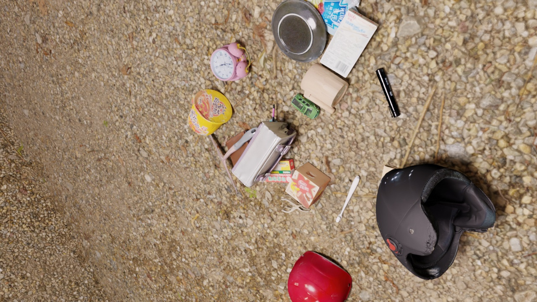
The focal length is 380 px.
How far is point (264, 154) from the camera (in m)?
1.141
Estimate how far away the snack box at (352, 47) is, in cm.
99.2
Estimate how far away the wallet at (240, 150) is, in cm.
133.9
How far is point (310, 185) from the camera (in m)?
1.159
